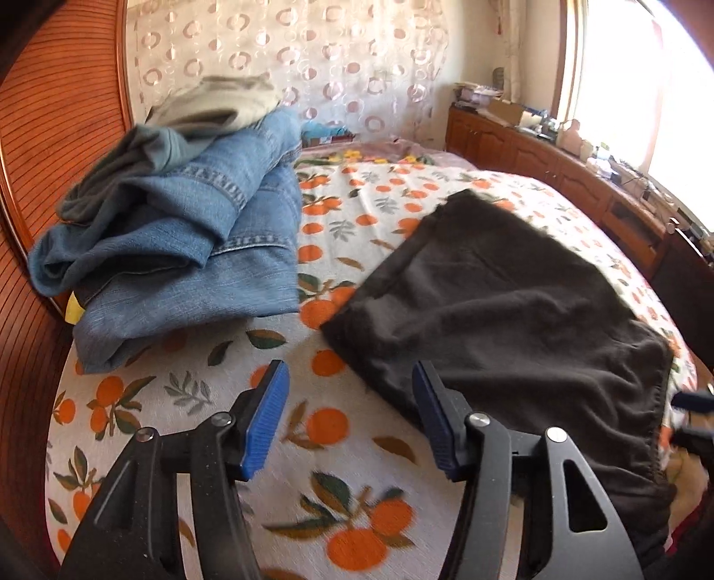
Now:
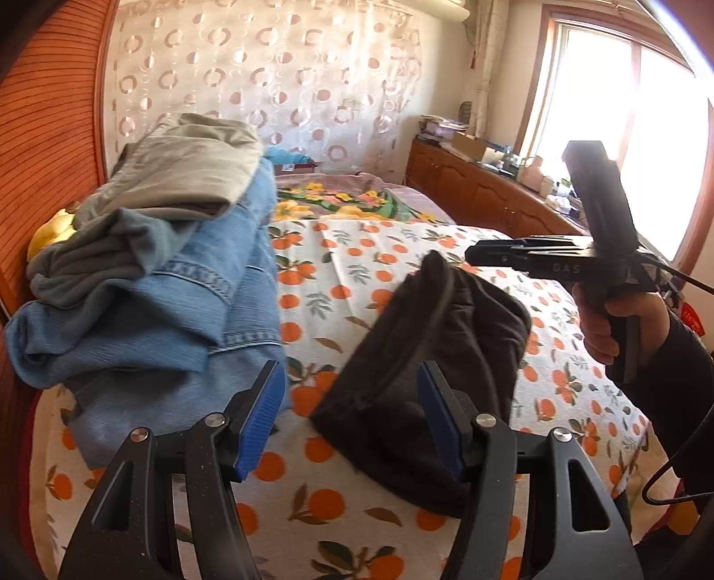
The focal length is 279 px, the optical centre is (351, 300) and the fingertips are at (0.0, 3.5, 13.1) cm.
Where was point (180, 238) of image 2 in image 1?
[192, 147]
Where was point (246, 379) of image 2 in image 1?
[250, 275]
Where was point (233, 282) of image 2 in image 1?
[243, 188]
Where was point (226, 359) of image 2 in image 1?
[231, 258]
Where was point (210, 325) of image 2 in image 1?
[214, 217]
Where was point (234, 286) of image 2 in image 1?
[243, 191]
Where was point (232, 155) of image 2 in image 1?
[248, 93]
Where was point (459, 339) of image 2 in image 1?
[489, 263]
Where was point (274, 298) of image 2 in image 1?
[293, 219]
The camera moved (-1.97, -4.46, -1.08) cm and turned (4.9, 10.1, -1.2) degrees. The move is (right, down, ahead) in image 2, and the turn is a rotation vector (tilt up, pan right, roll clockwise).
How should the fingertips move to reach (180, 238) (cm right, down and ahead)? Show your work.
In image 1: (192, 147)
Lens distortion: too large to triangulate
Estimated depth ≈ 11.6 cm
Right of the camera ≈ -8.4 cm
Down from the camera ≈ -3.0 cm
From the fingertips = (right, down, depth) - fingertips = (-8.4, -3.0, 11.6) - (0.0, 3.5, 13.1) = (-8.4, -6.5, -1.5) cm
Between the fingers? no
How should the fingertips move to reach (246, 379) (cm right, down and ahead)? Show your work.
In image 1: (250, 275)
Lens distortion: too large to triangulate
Estimated depth ≈ 13.5 cm
Right of the camera ≈ -5.5 cm
Down from the camera ≈ 4.2 cm
From the fingertips = (right, down, depth) - fingertips = (-5.5, 4.2, 13.5) - (0.0, 3.5, 13.1) = (-5.5, 0.7, 0.4) cm
Between the fingers? no
